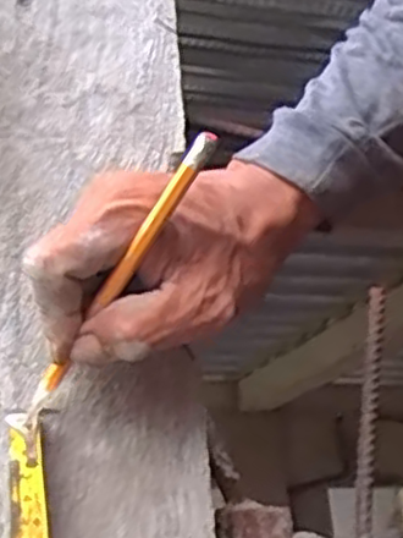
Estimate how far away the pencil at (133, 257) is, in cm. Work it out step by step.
Opposite edges: (211, 133), (28, 419)
Physical size parallel to the image plane ~ 14.8 cm
Apparent size = sqrt((211 - 28)**2 + (419 - 133)**2) = 340 px
Focal length ~ 810 px
Distance from the camera = focal length * physical size / apparent size = 810 * 14.8 / 340 = 35.3 cm
